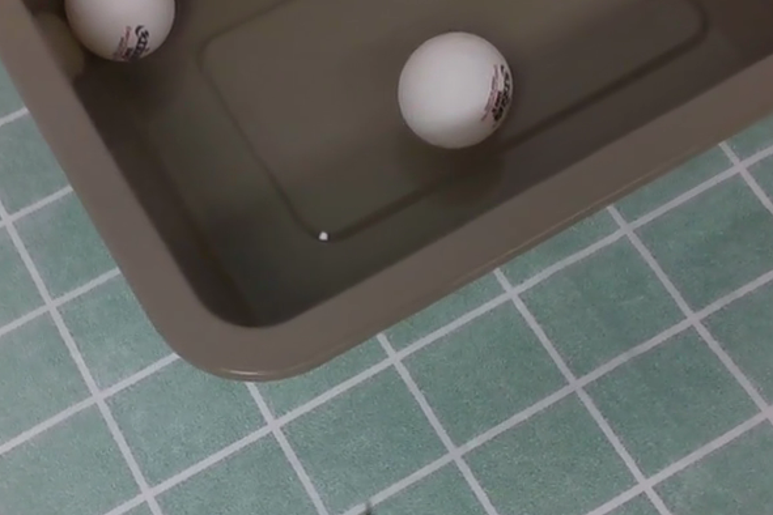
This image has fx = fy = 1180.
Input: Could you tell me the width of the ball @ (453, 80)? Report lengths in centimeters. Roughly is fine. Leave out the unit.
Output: 4
